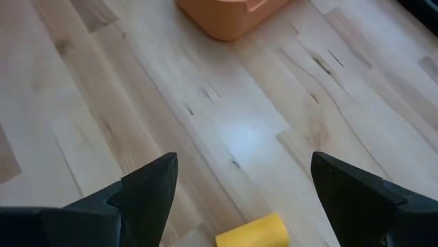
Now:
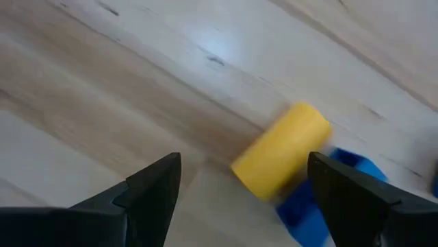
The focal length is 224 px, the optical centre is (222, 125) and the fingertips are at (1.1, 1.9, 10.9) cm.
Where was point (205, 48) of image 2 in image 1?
[232, 154]
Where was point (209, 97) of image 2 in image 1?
[222, 185]
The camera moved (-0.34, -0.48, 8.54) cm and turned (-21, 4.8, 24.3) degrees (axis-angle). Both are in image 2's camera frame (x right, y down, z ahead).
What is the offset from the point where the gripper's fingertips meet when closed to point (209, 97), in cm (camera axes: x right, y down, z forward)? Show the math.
Match in image 1: (222, 185)
Lens distortion: small
With the camera's turn undone = (222, 185) rotated by (21, -4.8, -24.3) degrees = (211, 103)
Disparity in y = 103 - 97 = 6 px, too small to triangulate
Depth by eye: about 15.7 cm
Right of the camera = (x - centre x) * depth / focal length = (209 - 222) * 15.7 / 224 = -0.9 cm
Down from the camera = (y - centre y) * depth / focal length = (97 - 125) * 15.7 / 224 = -2.0 cm
Offset = (right, down, depth) - fingertips = (-0.9, -2.0, 15.7) - (1.1, 1.9, 10.9) = (-2.0, -3.9, 4.8) cm
Between the fingers? no
